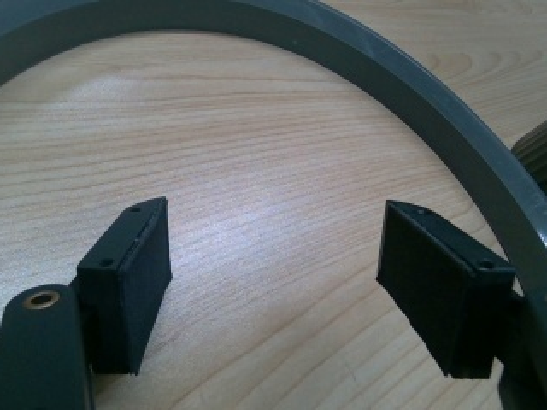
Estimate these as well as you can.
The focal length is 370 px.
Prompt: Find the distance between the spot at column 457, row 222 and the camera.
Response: I'd say 17.7 centimetres.

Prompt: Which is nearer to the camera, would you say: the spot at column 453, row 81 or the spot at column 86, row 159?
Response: That would be the spot at column 86, row 159.

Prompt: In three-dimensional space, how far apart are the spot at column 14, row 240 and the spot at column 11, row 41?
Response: About 6.2 centimetres.

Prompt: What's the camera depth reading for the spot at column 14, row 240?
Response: 9.0 centimetres, roughly.

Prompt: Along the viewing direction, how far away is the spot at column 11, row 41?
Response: The depth is 10.6 centimetres.

